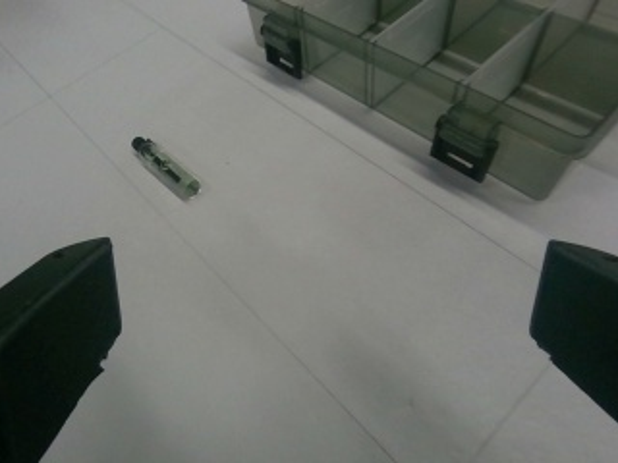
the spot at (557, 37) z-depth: 8.7 in
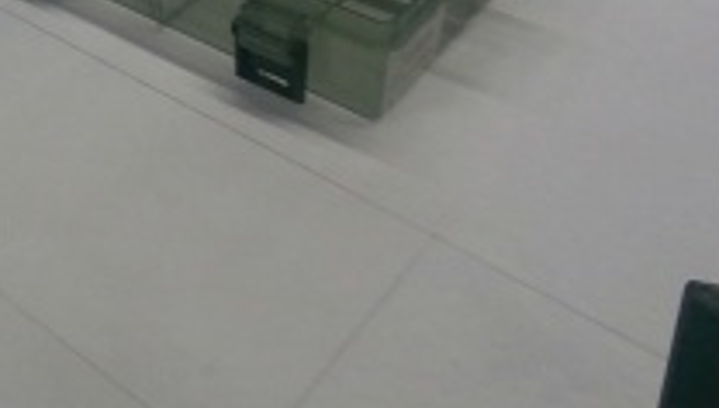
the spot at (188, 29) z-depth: 10.9 in
